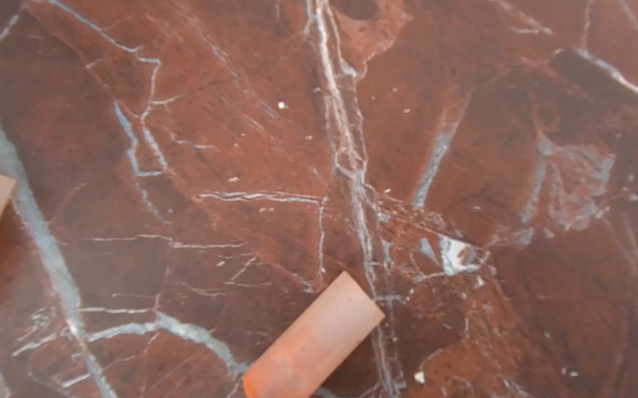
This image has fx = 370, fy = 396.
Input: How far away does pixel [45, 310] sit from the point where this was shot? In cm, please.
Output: I'd estimate 11.2 centimetres.
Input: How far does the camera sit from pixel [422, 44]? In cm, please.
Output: About 11.5 centimetres from the camera.
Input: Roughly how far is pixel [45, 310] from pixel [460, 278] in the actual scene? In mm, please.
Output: About 115 millimetres, straight-line.
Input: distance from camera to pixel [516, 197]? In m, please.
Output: It's 0.102 metres away.
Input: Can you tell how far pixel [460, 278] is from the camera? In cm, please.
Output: Depth: 9.9 centimetres.
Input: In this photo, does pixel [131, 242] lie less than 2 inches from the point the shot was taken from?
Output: no
